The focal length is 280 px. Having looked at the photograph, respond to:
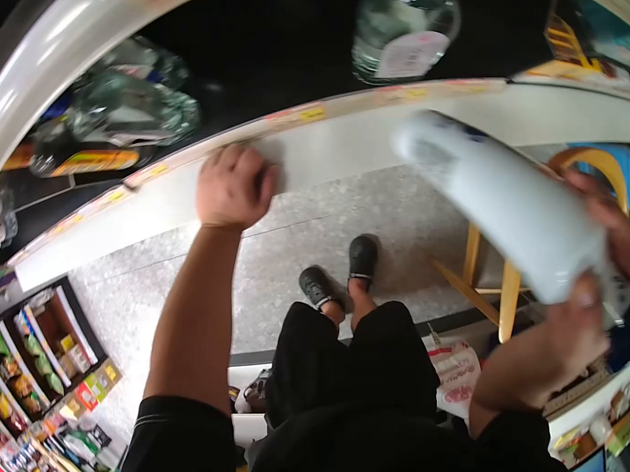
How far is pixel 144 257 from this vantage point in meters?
1.28

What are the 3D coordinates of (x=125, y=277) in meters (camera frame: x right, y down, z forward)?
(-1.083, 0.221, 1.322)

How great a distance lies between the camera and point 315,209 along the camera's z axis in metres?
1.16

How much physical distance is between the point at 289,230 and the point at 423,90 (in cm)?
95.5

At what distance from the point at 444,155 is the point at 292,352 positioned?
0.56 m

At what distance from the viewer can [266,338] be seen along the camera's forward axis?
1.37 meters

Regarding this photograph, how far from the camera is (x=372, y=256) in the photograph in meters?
1.16

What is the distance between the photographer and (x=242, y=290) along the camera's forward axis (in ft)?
4.23

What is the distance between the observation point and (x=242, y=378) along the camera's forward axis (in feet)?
4.18

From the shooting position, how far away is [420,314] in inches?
49.58

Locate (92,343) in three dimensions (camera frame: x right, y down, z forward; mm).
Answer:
(-1519, 710, 1363)

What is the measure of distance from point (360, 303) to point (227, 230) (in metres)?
0.82

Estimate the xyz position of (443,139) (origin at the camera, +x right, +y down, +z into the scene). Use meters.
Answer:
(0.098, -0.075, 0.188)

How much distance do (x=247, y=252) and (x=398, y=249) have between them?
677 millimetres

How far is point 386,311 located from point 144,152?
799mm

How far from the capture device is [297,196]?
3.848ft

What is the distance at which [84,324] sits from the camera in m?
1.36
